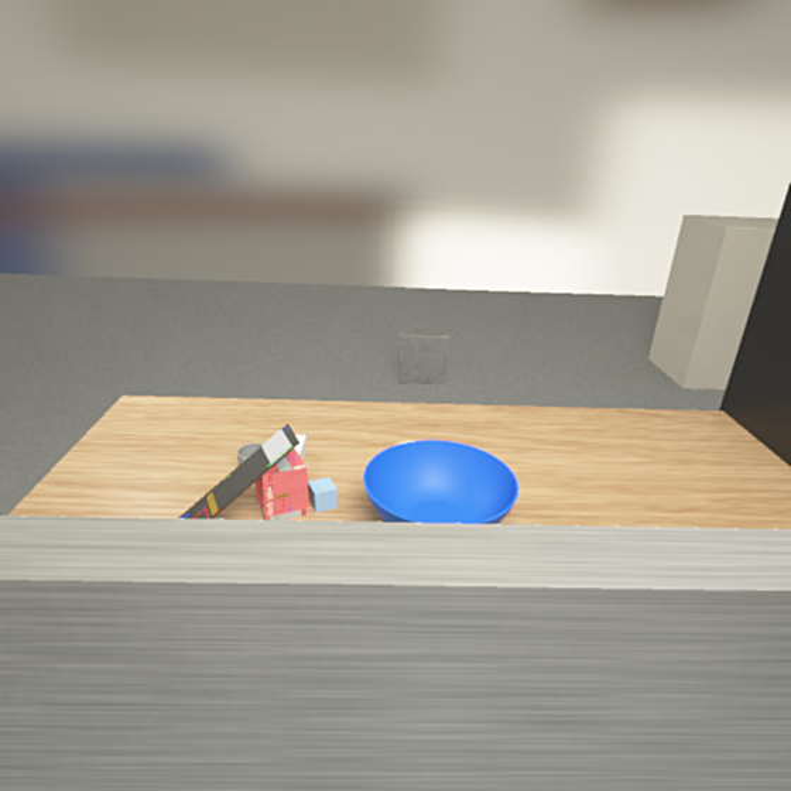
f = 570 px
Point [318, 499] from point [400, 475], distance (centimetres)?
11.3 cm

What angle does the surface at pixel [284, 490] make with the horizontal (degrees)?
90 deg

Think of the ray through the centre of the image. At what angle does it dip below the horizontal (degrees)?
25 deg

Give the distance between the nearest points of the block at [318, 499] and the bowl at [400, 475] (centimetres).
4.6 cm

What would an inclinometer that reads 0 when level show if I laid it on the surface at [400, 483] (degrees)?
47 deg

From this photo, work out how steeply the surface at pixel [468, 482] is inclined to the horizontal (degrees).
49 deg

